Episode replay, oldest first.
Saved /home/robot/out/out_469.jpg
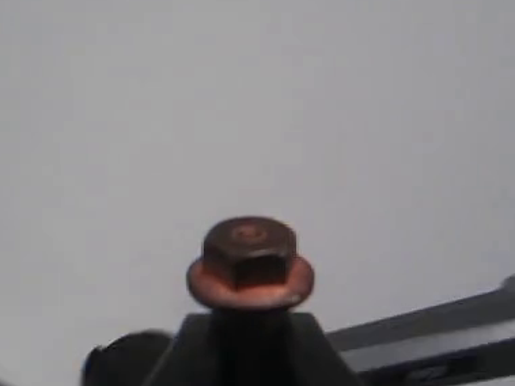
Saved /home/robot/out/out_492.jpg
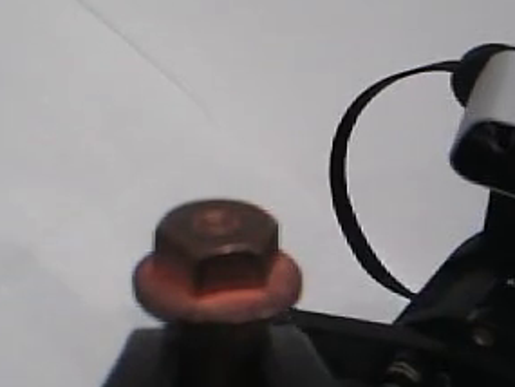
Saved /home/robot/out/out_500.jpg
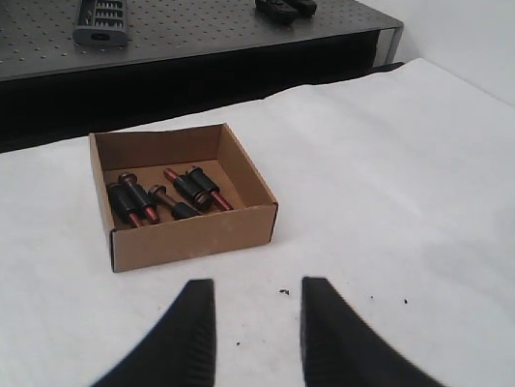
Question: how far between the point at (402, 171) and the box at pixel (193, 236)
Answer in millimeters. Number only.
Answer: 304

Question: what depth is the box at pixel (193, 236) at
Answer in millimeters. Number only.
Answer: 415

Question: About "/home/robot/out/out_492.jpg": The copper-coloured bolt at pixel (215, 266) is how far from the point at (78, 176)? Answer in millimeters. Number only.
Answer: 463

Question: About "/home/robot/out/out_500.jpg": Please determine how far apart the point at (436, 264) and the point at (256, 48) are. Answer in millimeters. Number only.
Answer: 413

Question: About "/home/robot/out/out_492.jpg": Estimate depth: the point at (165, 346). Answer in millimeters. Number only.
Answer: 108

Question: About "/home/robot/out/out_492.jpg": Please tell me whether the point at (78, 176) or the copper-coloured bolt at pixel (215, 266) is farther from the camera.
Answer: point at (78, 176)

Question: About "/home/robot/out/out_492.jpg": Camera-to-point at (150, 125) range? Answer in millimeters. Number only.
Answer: 669

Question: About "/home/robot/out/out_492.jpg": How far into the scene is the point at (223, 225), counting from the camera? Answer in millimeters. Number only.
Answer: 101

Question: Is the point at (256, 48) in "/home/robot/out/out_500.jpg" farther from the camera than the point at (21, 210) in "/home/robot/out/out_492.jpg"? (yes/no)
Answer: yes

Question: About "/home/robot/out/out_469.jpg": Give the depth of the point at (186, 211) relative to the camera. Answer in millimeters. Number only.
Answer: 789

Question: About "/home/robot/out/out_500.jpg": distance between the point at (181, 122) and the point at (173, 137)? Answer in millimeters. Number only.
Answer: 102

